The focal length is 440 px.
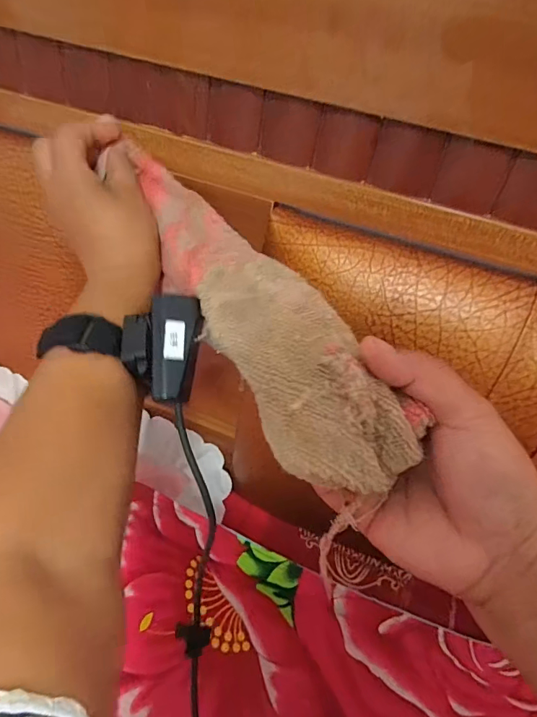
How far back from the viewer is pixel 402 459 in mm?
186

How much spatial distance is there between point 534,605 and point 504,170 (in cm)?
25.2

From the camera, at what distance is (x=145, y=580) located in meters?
0.40

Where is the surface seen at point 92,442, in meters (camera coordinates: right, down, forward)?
(-0.096, 0.046, 0.237)

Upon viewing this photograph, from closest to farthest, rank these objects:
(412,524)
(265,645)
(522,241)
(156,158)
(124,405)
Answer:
(412,524) < (124,405) < (522,241) < (156,158) < (265,645)

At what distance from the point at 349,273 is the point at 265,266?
82 millimetres

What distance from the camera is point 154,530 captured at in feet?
1.39

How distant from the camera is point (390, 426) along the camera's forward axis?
0.604 feet

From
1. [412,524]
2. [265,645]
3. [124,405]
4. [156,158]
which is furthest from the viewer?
[265,645]

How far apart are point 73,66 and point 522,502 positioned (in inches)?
16.44

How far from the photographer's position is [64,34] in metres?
0.33

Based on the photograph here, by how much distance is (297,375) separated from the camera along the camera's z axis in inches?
7.91

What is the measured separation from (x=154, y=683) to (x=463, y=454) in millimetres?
343

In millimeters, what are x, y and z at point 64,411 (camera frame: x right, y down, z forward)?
(-111, 29, 237)

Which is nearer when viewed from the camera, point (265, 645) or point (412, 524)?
point (412, 524)

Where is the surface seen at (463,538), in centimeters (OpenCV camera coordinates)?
(8.3, 7.7, 18.6)

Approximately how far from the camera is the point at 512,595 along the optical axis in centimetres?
17.7

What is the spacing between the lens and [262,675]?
0.37 m

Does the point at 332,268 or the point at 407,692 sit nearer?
the point at 332,268

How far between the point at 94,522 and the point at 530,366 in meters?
0.29

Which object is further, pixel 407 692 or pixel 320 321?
pixel 407 692

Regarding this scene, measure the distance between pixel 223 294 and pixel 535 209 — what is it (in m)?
0.21

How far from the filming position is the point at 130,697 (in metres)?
0.36
